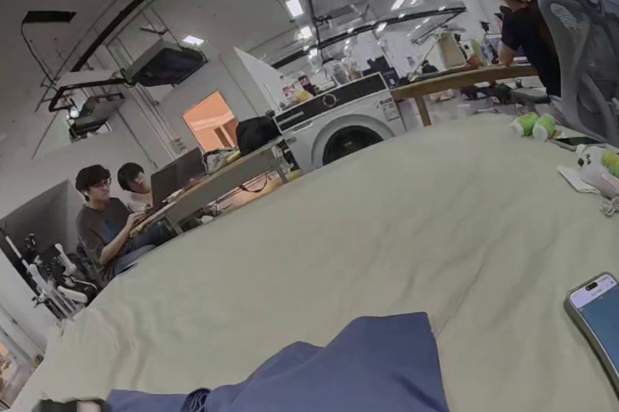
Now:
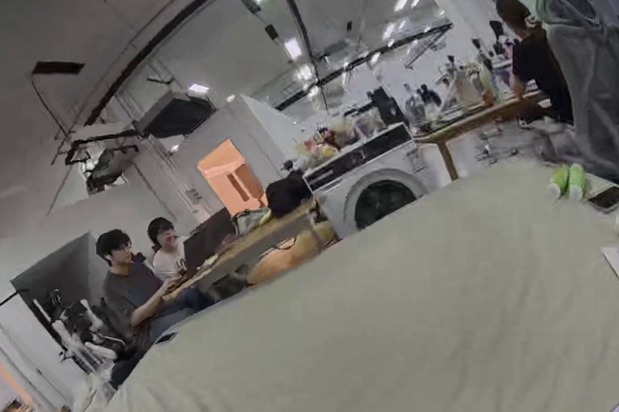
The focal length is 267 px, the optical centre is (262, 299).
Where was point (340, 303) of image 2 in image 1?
[280, 216]
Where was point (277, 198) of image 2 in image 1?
[246, 136]
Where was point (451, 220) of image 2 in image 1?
[406, 152]
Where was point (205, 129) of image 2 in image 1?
[194, 80]
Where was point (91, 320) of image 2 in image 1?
[65, 264]
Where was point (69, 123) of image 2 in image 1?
[55, 69]
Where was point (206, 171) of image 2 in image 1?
[193, 123]
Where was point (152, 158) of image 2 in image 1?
[138, 107]
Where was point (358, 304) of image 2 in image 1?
[295, 215]
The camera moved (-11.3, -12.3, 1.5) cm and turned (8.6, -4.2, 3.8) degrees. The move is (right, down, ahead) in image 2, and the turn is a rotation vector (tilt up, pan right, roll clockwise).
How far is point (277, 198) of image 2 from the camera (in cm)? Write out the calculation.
Same point in image 1: (246, 136)
Lens distortion: too large to triangulate
Estimated depth ≈ 127.1 cm
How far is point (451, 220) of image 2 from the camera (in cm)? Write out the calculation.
Same point in image 1: (406, 152)
Lens distortion: too large to triangulate
Estimated depth ≈ 61.5 cm
